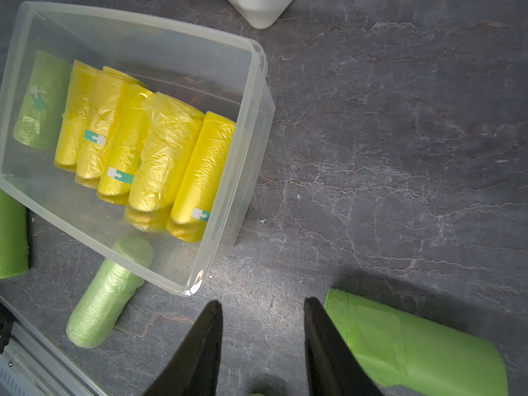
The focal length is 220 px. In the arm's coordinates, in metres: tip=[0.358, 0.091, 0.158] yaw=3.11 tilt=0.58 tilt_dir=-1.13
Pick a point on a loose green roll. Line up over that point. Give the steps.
Loose green roll: pixel (422, 345)
Going straight down, the gripper lands at: (302, 248)
Gap right in the image ≈ 0.097 m
Gap up in the image ≈ -0.056 m
Image right, in the arm's axes = (cos(yaw), sin(yaw)) = (cos(3.11), sin(3.11)) = (-1.000, 0.032)
Image up, in the arm's axes = (-sin(yaw), cos(yaw)) = (-0.032, -1.000)
Move = gap right × image right + gap up × image up = 0.097 × (-1.000, 0.032) + (-0.056) × (-0.032, -1.000) = (-0.095, 0.059) m
Goal = tip + move = (0.358, 0.091) + (-0.095, 0.059) = (0.263, 0.150) m
Distance to move = √((-0.095)² + 0.059²) = 0.112 m
Already lined up (within 0.02 m)? 0.112 ≥ 0.02, so no
